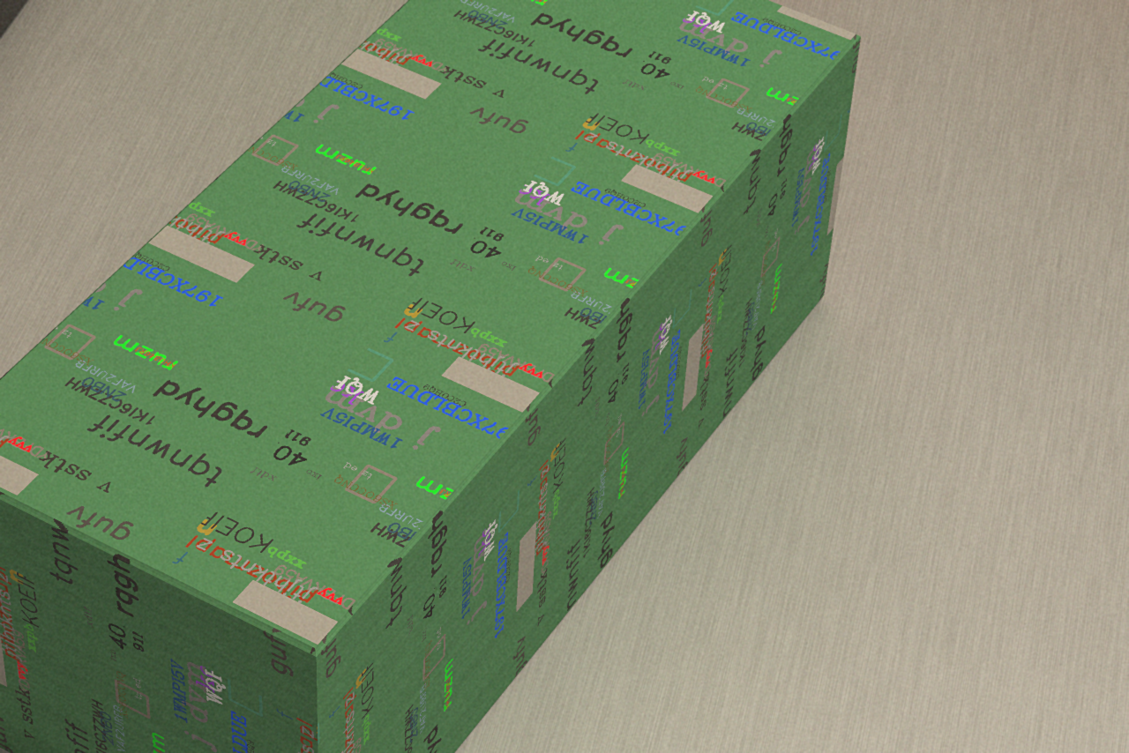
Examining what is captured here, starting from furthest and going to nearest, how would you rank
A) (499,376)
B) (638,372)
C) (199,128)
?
(199,128) → (638,372) → (499,376)

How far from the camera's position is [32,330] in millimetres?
611

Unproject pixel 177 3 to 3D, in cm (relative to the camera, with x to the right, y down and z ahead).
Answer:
(-8.8, -8.5, 69.0)

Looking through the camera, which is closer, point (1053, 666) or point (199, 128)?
point (1053, 666)

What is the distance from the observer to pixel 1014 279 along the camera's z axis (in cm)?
63.5

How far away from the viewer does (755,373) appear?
60.7cm

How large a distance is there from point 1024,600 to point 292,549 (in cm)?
16.0

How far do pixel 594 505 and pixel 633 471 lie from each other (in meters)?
0.01

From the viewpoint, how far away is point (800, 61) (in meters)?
0.57

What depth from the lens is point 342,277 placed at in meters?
0.52

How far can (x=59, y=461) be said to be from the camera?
19.26 inches

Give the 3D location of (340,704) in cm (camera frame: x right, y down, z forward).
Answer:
(-3.5, 5.2, 48.0)

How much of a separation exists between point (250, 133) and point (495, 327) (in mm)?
158

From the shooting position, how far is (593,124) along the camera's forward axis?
0.56 meters

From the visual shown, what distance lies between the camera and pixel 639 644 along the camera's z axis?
1.830ft

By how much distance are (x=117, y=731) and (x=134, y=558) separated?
0.151 feet

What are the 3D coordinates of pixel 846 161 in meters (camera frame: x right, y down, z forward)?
(0.061, -0.047, 0.660)

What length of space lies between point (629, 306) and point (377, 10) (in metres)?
0.19

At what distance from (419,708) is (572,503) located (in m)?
0.05

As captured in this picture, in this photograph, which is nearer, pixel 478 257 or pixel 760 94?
pixel 478 257

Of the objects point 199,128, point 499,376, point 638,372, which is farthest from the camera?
point 199,128

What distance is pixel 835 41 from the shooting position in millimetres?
578
